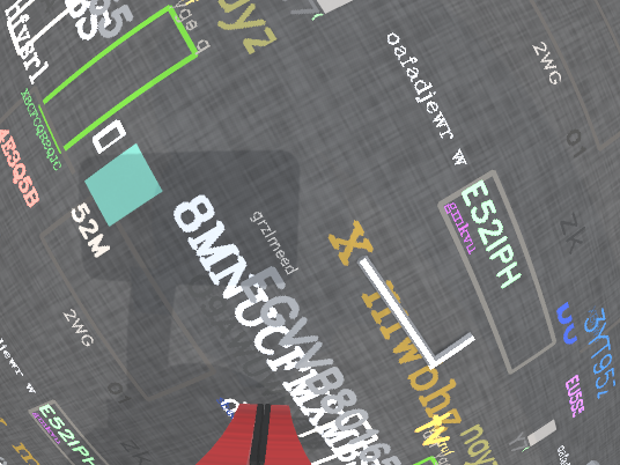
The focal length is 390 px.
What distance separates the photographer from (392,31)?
0.388 ft

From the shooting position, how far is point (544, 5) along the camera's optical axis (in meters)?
0.115

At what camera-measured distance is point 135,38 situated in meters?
0.117

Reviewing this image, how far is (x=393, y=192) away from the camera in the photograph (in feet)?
0.425

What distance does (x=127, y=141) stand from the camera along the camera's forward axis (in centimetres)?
12.4

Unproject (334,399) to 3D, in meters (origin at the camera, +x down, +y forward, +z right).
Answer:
(0.066, 0.145, 0.010)

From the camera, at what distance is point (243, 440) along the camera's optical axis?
10.9 cm

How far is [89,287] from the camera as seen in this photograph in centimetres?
13.5

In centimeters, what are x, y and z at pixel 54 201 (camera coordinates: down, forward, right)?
(-1.0, 12.8, -9.8)

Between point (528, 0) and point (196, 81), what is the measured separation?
5.03 inches

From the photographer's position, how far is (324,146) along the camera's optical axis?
0.413ft

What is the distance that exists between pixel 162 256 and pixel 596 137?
0.174 metres

